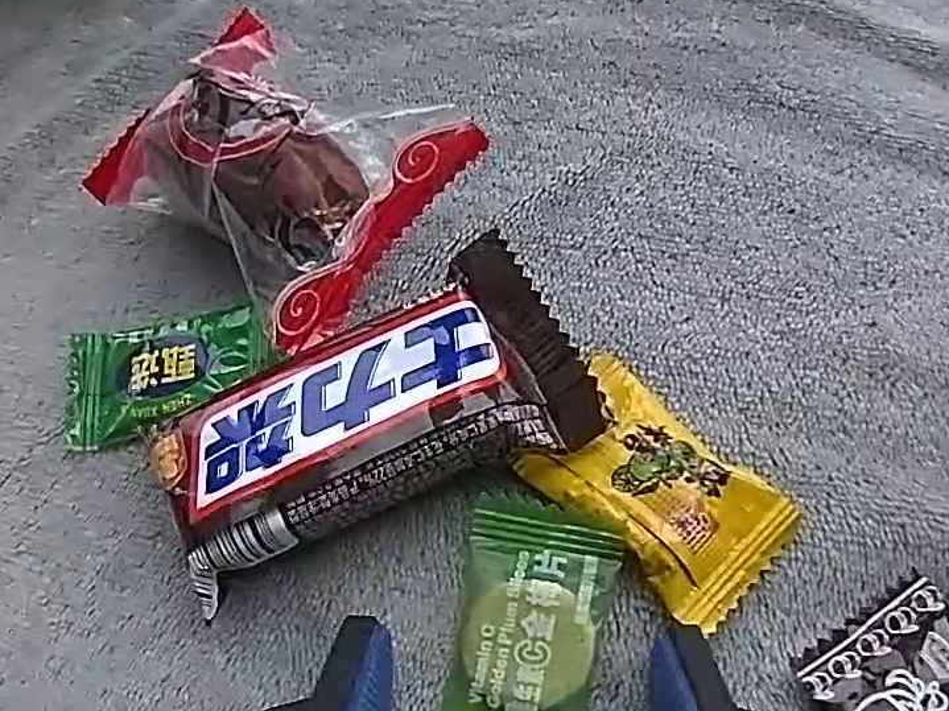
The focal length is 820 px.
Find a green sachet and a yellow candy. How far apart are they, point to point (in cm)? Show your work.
Green sachet: pixel (540, 571), depth ≈ 12.9 cm
Yellow candy: pixel (701, 524), depth ≈ 12.7 cm
Difference across the image ≈ 2.7 cm
Depth difference = 12.9 - 12.7 = 0.2 cm
Total distance = sqrt(difference across the image^2 + depth difference^2) = sqrt(2.7^2 + 0.2^2) = 2.7 cm
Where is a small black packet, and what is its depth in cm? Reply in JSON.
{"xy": [899, 685], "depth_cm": 11.5}
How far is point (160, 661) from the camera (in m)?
0.131
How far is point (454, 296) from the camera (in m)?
0.134
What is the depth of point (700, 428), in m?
0.140
